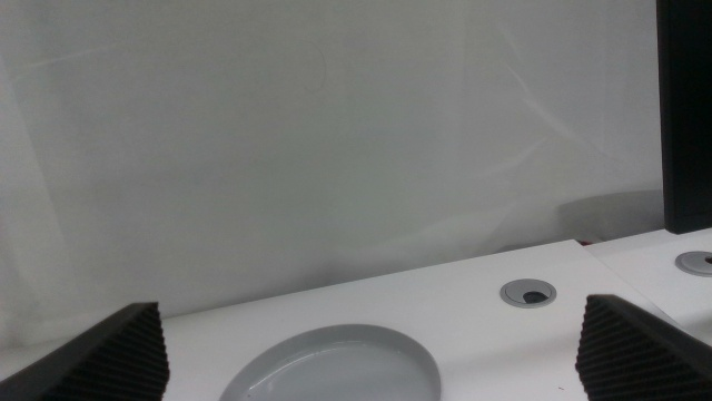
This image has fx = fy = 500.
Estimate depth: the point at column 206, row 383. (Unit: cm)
It's about 47.9 centimeters away.
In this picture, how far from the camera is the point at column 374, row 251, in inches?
I'd estimate 25.3 inches.
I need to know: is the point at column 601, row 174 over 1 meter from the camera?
No
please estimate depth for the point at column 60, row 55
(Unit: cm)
Estimated at 51.6 centimeters.
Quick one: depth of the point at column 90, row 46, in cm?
About 51.8 centimeters.
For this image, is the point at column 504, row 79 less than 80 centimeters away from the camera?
Yes
